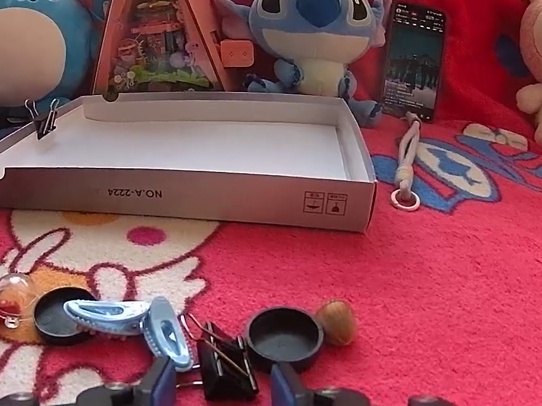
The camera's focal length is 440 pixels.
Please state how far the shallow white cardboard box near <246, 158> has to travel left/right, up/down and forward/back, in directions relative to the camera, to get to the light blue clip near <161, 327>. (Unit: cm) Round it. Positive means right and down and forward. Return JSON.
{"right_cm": -5, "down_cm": 12, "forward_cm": -19}
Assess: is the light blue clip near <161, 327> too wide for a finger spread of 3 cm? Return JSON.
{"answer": false}
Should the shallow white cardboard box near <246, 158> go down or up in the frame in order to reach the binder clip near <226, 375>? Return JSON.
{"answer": "down"}
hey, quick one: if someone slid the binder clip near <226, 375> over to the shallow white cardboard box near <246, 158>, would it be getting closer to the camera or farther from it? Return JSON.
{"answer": "farther"}
